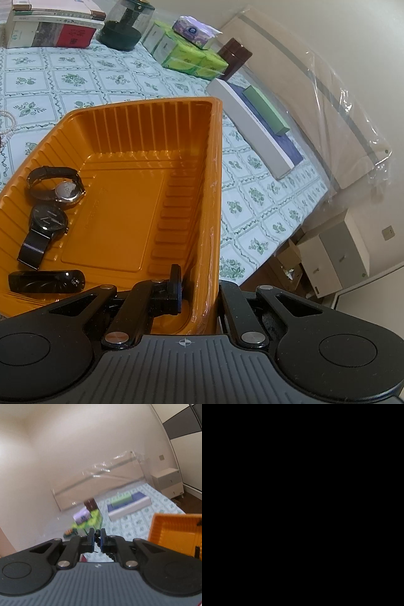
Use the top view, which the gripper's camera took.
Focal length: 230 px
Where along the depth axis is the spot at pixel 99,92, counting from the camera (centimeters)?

36.8

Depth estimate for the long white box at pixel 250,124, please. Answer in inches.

24.4

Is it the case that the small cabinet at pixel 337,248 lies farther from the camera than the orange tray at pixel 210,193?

Yes

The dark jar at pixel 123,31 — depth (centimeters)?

47.2

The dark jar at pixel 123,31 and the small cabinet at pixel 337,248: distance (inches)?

56.3

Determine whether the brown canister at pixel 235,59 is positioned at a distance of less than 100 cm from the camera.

Yes

